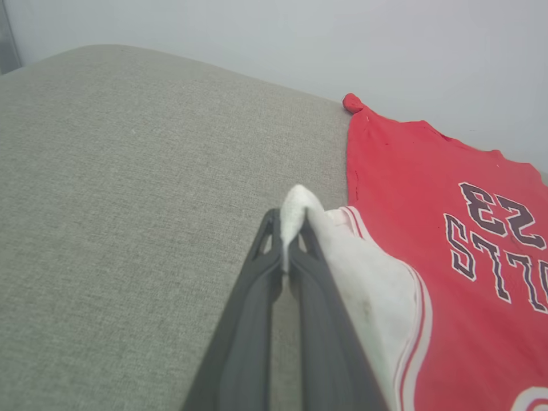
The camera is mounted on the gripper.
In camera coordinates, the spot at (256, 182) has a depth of 10 inches.
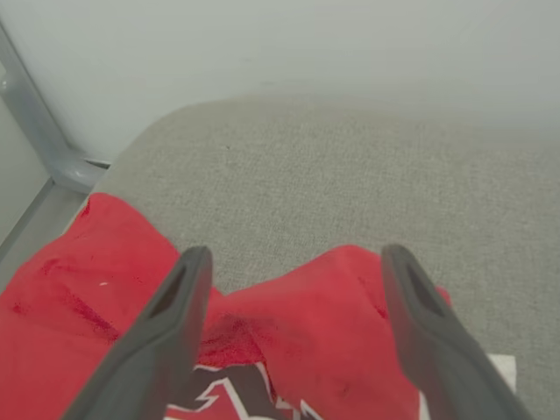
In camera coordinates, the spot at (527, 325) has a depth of 8 inches.
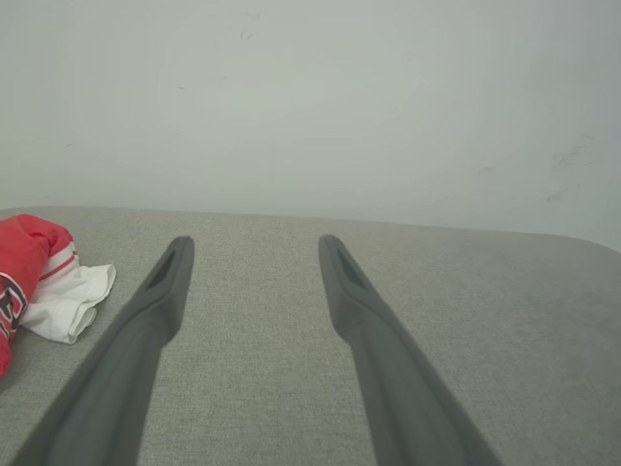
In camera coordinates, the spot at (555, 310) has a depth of 15 inches.
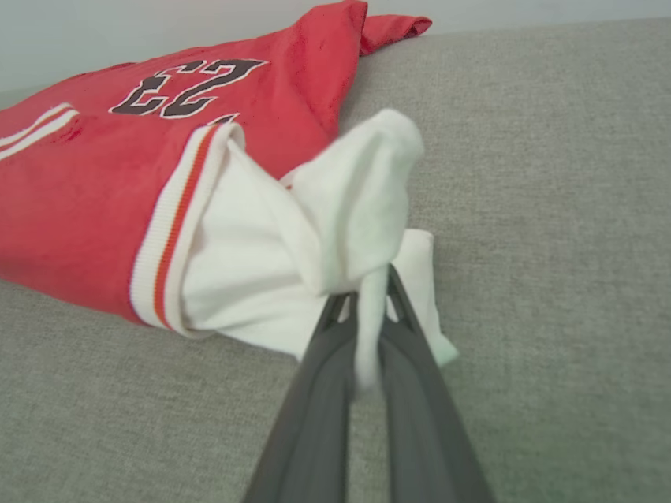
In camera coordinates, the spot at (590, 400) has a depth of 4 inches.
